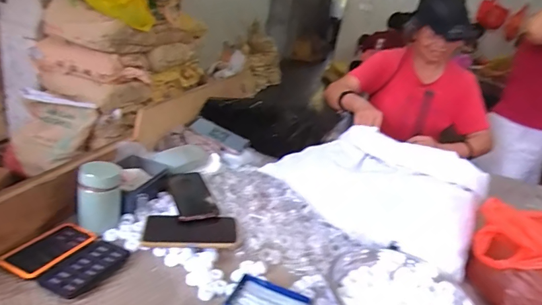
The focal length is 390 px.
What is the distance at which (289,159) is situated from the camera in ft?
3.107

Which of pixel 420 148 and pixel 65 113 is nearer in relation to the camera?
pixel 420 148

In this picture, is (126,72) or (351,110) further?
(126,72)

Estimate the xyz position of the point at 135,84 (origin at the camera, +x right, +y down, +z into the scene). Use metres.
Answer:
(-0.773, -0.387, 2.220)

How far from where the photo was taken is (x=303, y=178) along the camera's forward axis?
899 millimetres

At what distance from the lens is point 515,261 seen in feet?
2.141

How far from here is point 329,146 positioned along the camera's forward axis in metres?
0.926

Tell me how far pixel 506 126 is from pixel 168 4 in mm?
1888

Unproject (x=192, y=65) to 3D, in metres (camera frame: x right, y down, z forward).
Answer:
(-0.577, -0.637, 2.845)

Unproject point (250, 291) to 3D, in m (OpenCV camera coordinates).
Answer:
(-0.030, 0.203, 0.571)

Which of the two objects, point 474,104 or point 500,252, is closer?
point 500,252

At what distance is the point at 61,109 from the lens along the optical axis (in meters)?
2.025

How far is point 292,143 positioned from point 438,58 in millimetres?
688

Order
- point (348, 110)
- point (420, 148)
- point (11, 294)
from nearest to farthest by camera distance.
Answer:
point (11, 294)
point (420, 148)
point (348, 110)

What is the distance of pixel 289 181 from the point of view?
0.914 metres

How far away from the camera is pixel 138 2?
6.648 feet

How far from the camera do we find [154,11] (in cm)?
225.5

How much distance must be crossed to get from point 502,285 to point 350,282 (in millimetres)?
272

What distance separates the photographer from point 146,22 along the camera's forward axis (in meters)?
2.165

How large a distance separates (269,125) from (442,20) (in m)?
0.763

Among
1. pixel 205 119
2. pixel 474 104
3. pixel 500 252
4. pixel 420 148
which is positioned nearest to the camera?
pixel 500 252

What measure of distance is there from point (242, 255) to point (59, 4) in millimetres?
1808

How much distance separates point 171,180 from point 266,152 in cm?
35.6
